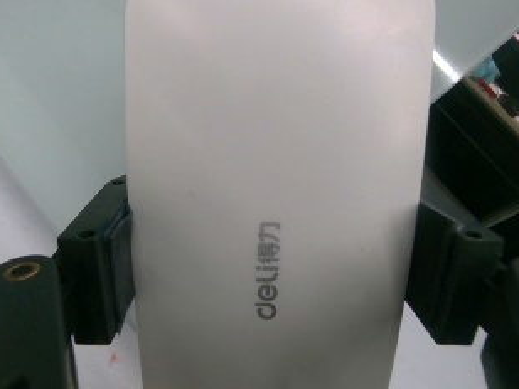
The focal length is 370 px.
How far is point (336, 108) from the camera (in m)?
0.07
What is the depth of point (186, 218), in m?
0.08
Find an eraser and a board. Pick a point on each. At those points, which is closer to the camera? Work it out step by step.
Eraser: at (280, 154), depth ≈ 7.7 cm
Board: at (19, 111), depth ≈ 18.6 cm
Comparison: 7.7 < 18.6
Closer to the camera: eraser
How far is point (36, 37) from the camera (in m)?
0.17
